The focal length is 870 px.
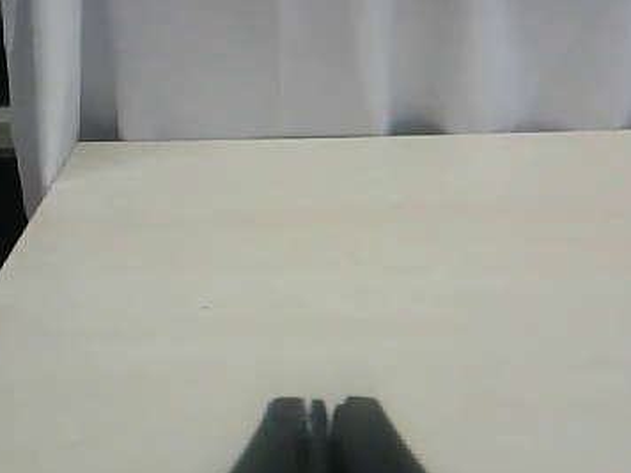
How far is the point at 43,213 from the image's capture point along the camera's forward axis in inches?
23.91

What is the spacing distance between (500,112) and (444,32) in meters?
0.083

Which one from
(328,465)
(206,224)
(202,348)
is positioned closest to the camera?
(328,465)

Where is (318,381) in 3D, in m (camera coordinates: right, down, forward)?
(0.001, 0.073, 0.435)

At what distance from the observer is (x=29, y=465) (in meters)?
0.395

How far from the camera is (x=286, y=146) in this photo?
0.692 metres

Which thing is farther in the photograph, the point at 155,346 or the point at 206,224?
the point at 206,224

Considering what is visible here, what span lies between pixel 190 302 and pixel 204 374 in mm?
69

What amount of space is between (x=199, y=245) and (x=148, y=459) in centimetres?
19.2

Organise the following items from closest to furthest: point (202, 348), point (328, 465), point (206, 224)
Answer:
1. point (328, 465)
2. point (202, 348)
3. point (206, 224)

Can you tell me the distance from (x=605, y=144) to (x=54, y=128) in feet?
1.376

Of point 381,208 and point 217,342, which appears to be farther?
point 381,208

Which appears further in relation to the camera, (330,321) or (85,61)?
(85,61)

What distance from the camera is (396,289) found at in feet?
1.659

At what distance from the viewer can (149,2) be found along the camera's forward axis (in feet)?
2.117

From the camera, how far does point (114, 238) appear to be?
0.574 meters

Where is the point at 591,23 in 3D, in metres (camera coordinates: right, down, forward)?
(0.206, -0.158, 0.656)

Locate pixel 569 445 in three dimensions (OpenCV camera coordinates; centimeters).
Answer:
(11.5, 9.4, 38.8)

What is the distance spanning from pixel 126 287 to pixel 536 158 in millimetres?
320

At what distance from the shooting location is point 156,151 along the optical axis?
2.268ft

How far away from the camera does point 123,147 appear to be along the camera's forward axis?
2.299 ft

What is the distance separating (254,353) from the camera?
0.458m

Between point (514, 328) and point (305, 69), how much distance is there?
0.290 meters
